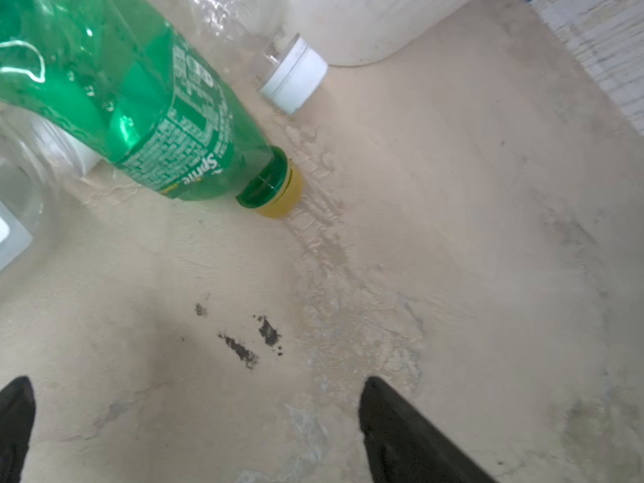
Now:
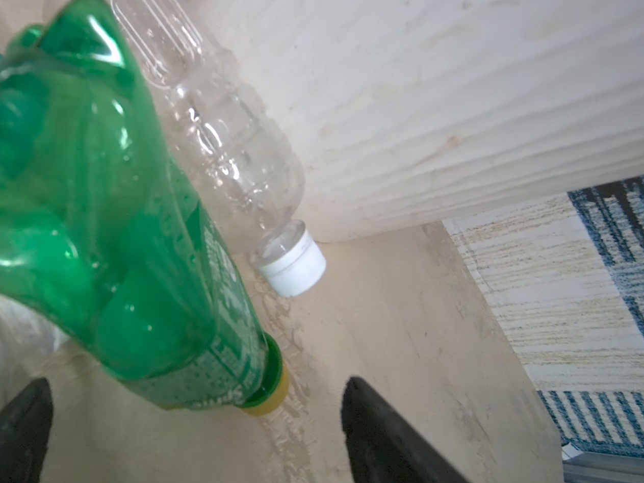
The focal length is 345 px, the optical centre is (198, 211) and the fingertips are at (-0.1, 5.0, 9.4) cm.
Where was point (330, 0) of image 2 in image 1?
out of view
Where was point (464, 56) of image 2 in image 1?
out of view
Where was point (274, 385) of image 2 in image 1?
[280, 182]
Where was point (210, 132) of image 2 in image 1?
out of view
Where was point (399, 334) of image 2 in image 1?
[462, 146]
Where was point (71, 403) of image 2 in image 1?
[118, 220]
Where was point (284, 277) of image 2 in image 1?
[284, 91]
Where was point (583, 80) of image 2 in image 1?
out of view
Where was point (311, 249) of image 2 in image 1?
[308, 56]
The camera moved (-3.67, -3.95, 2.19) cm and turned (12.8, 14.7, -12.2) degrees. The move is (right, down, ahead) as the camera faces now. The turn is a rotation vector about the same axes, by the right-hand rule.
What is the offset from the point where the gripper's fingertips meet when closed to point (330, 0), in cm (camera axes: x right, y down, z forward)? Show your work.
Same point in image 1: out of view, so can't triangulate
Estimated depth ≈ 13.5 cm
Right of the camera ≈ 5.2 cm
Down from the camera ≈ -7.7 cm
From the fingertips = (right, down, depth) - fingertips = (5.2, -7.7, 13.5) - (-0.1, 5.0, 9.4) = (5.3, -12.7, 4.1) cm
Between the fingers? no
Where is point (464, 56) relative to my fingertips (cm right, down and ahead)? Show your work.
Same point in image 1: out of view, so can't triangulate
Estimated depth ≈ 11.7 cm
Right of the camera ≈ 9.0 cm
Down from the camera ≈ -4.9 cm
From the fingertips = (right, down, depth) - fingertips = (9.0, -4.9, 11.7) - (-0.1, 5.0, 9.4) = (9.1, -9.9, 2.3) cm
Between the fingers? no
